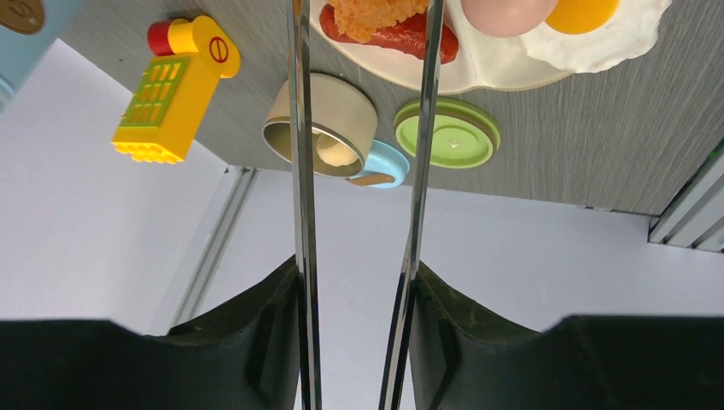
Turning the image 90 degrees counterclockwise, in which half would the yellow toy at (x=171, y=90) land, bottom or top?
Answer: bottom
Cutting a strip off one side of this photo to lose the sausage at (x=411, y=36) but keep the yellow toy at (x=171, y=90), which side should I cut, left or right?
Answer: right
